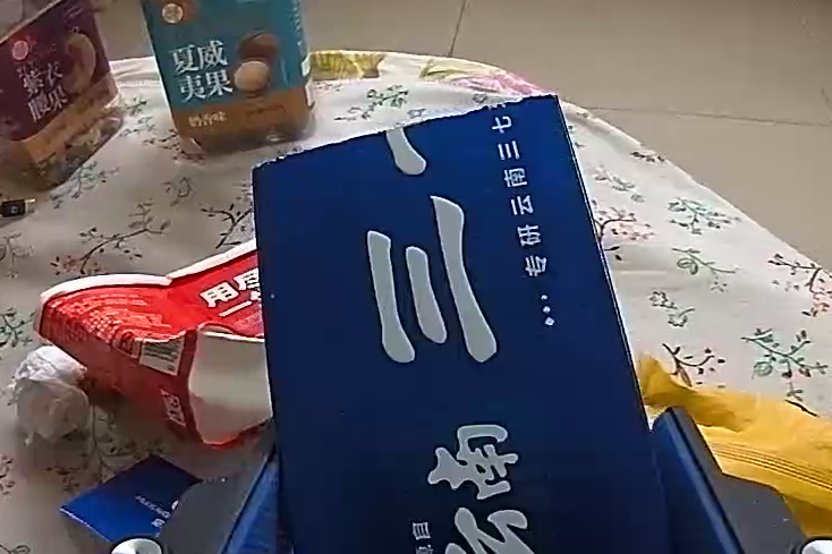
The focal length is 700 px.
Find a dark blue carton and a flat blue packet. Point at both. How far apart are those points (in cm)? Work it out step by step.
Dark blue carton: at (465, 416), depth: about 9.9 cm
Flat blue packet: at (136, 506), depth: about 22.3 cm
Difference across the image: about 14.5 cm
Depth difference = 22.3 - 9.9 = 12.4 cm
Total distance = sqrt(difference across the image^2 + depth difference^2) = sqrt(14.5^2 + 12.4^2) = 19.1 cm
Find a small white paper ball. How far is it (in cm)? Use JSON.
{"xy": [51, 393], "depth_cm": 25.5}
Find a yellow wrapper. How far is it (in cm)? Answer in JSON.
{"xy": [782, 450], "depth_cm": 24.5}
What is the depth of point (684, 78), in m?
1.012
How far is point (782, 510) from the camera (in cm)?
8.6
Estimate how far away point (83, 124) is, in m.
0.415
